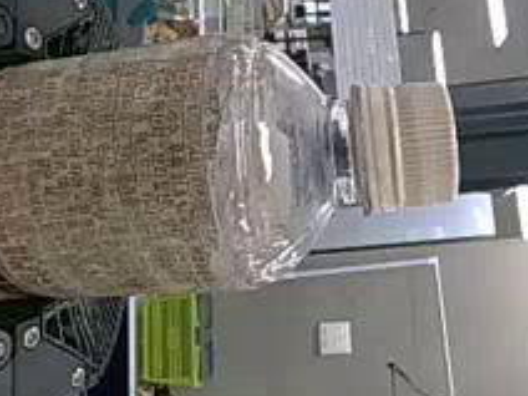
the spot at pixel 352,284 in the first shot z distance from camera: 2.2m
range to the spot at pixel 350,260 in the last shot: 2.2m
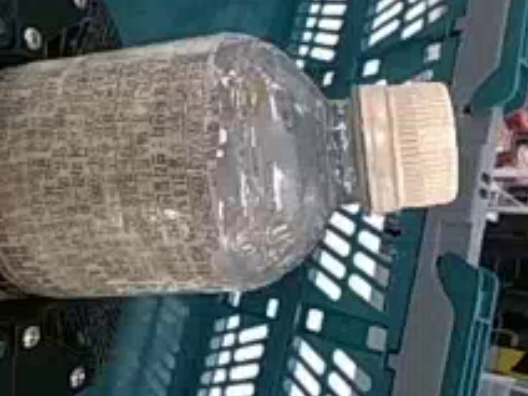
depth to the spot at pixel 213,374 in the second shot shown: 0.4m
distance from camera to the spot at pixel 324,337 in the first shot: 2.2m
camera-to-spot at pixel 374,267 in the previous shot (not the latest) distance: 2.0m
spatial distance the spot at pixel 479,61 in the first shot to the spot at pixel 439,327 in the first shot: 3.3m
